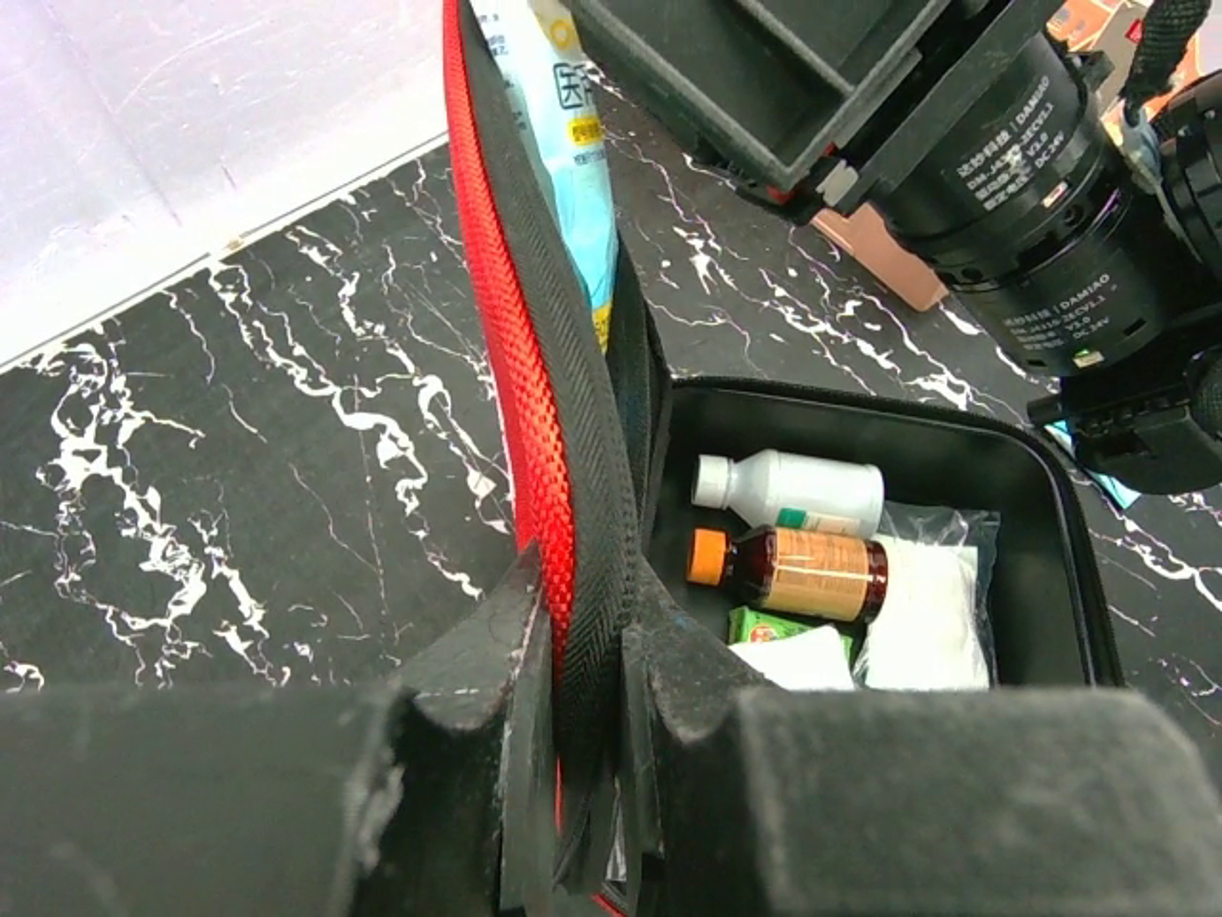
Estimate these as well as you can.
- the brown bottle at (795, 572) z-depth: 38.1 cm.
- the brown bottle at (795, 572) width: 4.1 cm.
- the white bottle at (774, 488) depth estimate: 40.6 cm.
- length (the white bottle at (774, 488)): 10.0 cm.
- the white bottle at (774, 488) width across: 3.9 cm.
